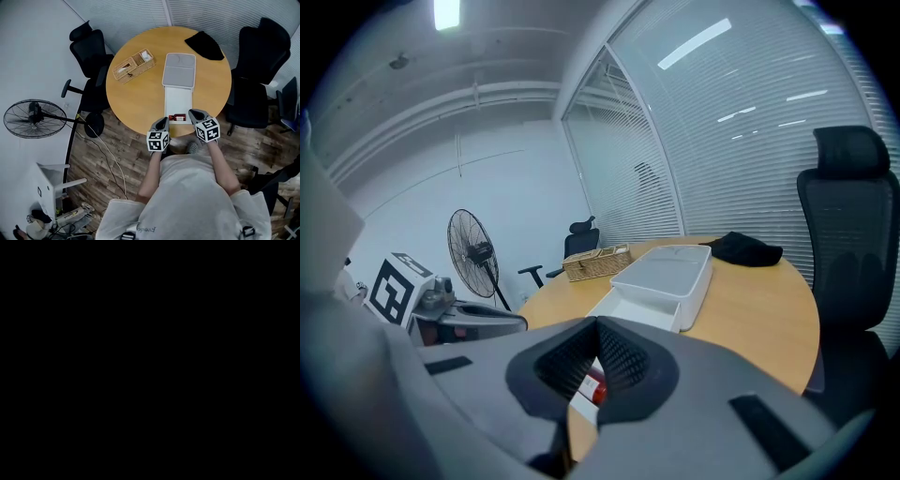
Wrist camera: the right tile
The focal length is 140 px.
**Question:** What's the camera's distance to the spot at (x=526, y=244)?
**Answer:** It's about 149.4 cm away.

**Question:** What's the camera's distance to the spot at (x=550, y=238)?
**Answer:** It's about 158.8 cm away.

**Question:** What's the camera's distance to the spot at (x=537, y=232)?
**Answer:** It's about 153.3 cm away.

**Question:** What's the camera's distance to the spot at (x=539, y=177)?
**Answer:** It's about 151.3 cm away.

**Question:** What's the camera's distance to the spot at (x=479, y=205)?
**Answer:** It's about 126.3 cm away.

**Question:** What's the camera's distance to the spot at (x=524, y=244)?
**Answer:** It's about 148.4 cm away.

